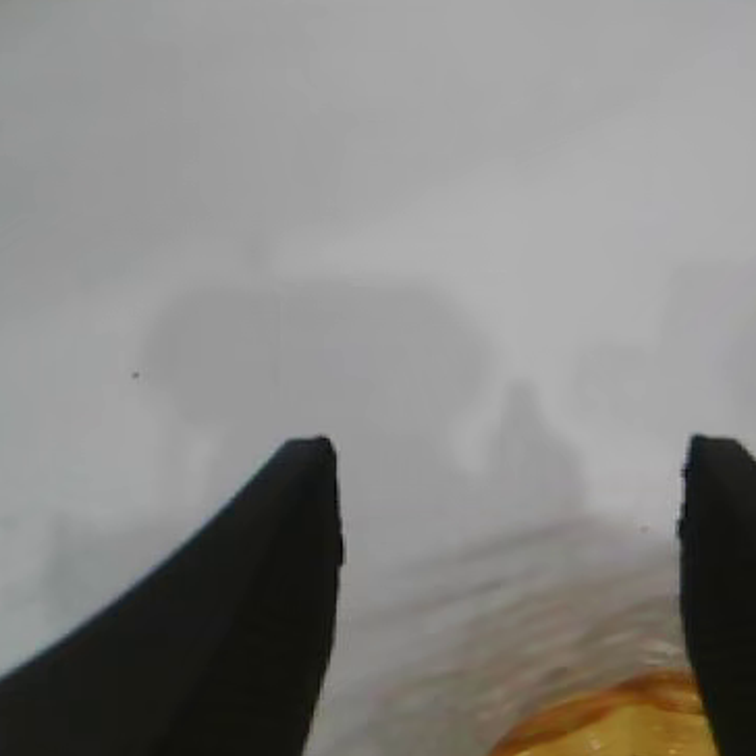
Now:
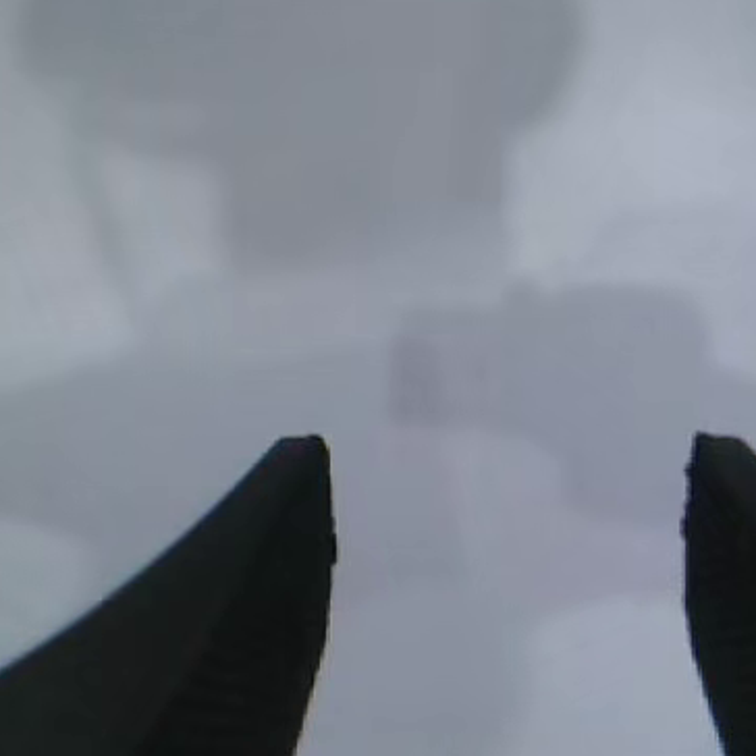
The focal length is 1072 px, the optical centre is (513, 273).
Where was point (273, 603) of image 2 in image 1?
on the gripper
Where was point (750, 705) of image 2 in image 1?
on the gripper
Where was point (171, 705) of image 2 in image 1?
on the gripper
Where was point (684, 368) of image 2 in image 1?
out of view
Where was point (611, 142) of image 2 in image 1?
out of view
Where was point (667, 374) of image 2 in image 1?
out of view
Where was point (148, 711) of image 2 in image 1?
on the gripper
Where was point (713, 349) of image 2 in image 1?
out of view
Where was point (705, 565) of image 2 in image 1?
on the gripper
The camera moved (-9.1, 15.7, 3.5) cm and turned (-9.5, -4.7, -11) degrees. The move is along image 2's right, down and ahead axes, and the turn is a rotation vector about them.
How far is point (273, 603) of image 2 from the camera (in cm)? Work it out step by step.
In image 1: it moves with the camera, so can't triangulate
Estimated depth ~ 9.6 cm
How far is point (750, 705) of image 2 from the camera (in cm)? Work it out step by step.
In image 1: it moves with the camera, so can't triangulate
Estimated depth ~ 9.9 cm
